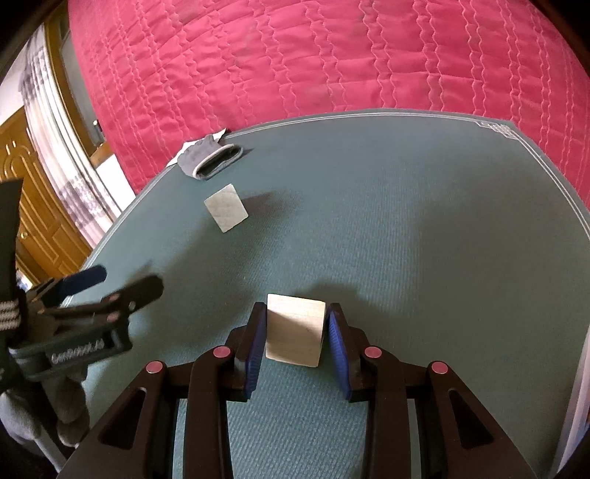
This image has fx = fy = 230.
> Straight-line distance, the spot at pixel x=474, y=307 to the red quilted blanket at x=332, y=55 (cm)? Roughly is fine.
45
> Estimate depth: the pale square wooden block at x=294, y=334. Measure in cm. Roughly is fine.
11
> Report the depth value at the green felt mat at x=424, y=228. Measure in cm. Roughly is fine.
15
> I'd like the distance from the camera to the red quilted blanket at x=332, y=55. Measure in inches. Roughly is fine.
12
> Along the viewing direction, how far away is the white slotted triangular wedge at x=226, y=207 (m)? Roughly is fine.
0.20
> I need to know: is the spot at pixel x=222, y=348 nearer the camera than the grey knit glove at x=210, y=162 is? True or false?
True
